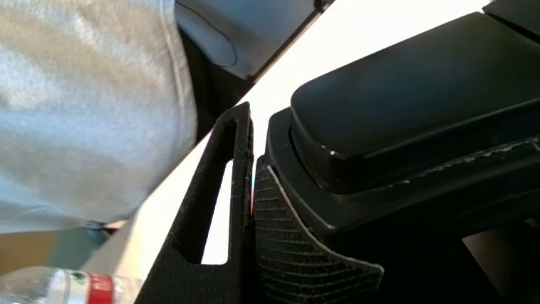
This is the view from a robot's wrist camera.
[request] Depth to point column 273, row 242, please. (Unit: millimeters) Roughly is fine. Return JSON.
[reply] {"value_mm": 78}
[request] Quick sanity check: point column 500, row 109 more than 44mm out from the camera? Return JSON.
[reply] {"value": true}
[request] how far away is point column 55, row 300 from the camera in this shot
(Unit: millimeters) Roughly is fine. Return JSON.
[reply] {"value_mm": 515}
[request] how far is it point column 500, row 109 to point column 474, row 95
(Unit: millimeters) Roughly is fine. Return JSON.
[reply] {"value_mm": 5}
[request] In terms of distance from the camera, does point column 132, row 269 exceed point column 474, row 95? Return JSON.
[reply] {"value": true}
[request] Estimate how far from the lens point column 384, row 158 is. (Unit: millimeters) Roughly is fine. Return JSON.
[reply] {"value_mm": 66}
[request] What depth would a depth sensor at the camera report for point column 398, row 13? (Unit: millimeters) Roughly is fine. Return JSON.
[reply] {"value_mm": 437}
